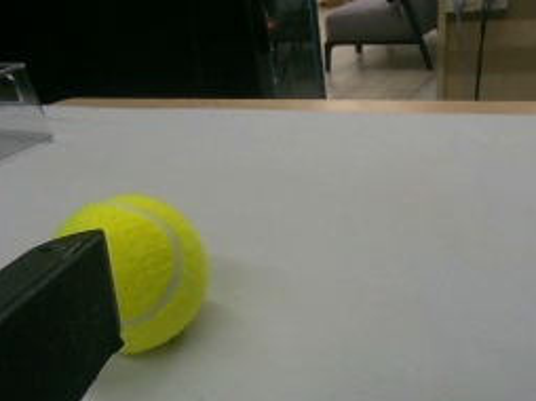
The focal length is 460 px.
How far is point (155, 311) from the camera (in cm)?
17.5
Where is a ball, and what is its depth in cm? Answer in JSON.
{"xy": [148, 262], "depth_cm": 17.2}
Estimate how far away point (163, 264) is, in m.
0.175
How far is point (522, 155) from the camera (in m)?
0.304
